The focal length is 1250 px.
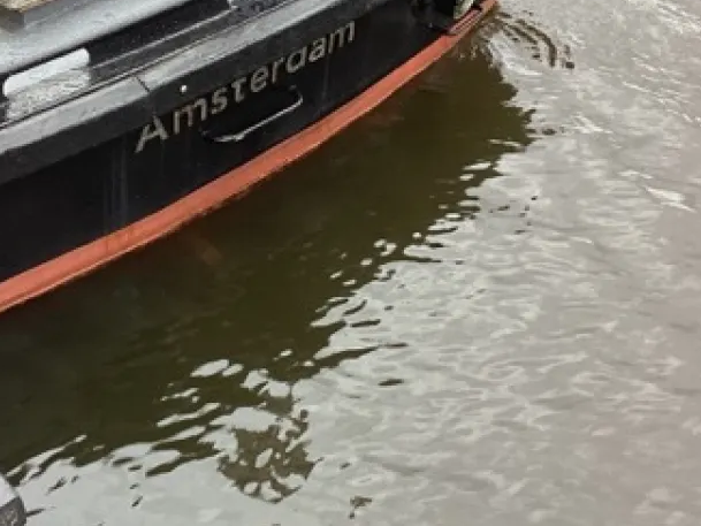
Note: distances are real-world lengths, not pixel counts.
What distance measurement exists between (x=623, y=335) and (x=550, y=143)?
3.83ft

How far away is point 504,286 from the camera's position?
15.4ft

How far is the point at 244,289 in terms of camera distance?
456 centimetres

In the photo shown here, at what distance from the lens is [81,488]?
3.86 meters

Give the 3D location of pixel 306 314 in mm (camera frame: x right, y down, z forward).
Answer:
(-158, 185, 4513)

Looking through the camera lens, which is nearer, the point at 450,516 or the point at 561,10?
the point at 450,516

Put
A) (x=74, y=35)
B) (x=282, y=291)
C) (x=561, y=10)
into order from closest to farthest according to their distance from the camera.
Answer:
(x=74, y=35) < (x=282, y=291) < (x=561, y=10)

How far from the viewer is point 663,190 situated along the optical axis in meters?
5.20

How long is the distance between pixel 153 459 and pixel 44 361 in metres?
0.53

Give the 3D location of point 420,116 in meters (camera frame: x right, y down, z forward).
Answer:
(0.30, -0.64, 5.45)

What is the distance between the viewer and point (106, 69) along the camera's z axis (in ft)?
12.5

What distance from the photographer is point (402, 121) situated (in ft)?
17.7

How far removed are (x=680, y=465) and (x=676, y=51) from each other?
2607 millimetres

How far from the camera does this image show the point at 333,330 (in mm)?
4466

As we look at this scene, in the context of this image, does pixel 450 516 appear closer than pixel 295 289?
Yes

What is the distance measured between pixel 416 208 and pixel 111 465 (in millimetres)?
1696

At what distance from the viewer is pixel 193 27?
400 cm

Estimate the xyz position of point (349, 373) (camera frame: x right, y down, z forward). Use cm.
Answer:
(-1, 38, 432)

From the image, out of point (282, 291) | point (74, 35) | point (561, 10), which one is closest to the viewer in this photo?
point (74, 35)

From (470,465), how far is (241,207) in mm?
1394

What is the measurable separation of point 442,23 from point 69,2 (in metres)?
1.81

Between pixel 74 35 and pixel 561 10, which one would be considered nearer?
pixel 74 35

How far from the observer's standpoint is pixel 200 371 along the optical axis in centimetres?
426
